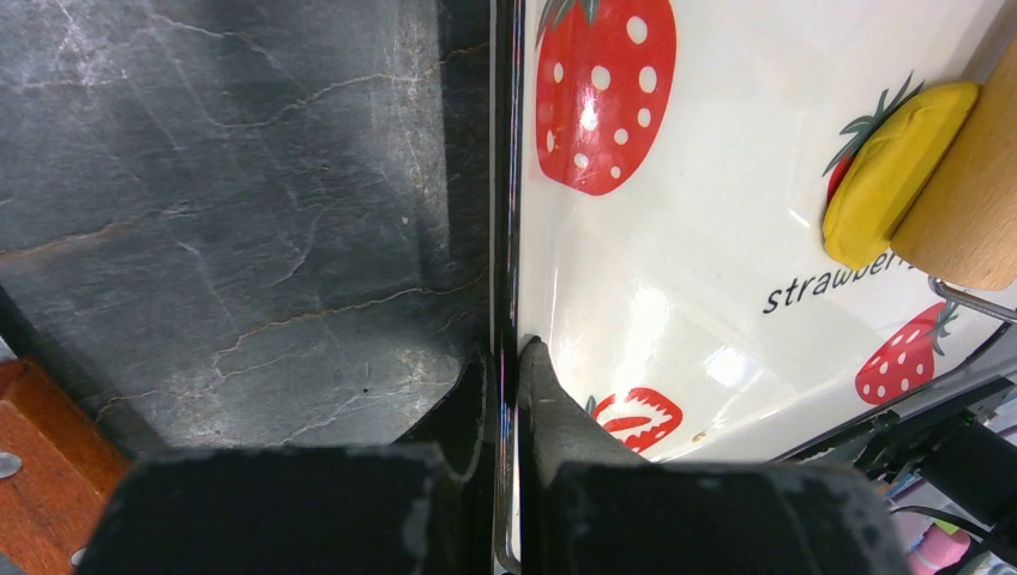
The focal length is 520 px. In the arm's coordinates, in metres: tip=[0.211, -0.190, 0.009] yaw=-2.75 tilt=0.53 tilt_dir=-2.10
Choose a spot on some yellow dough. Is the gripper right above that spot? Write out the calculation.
Yellow dough: at (898, 156)
Where the gripper would land: (504, 345)
Gap right in the image ≈ 0.145 m
Gap up in the image ≈ 0.041 m
Image right, in the arm's axes = (cos(yaw), sin(yaw)) = (cos(-2.75), sin(-2.75)) = (-0.924, -0.382)
Image up, in the arm's axes = (-sin(yaw), cos(yaw)) = (0.382, -0.924)
Move = gap right * image right + gap up * image up = 0.145 * (-0.924, -0.382) + 0.041 * (0.382, -0.924) = (-0.118, -0.093) m
New position = tip + move = (0.211, -0.190) + (-0.118, -0.093) = (0.093, -0.283) m
Length of the move = sqrt((-0.118)^2 + (-0.093)^2) = 0.150 m
Lined up (within 0.02 m)? 0.150 >= 0.02, so no
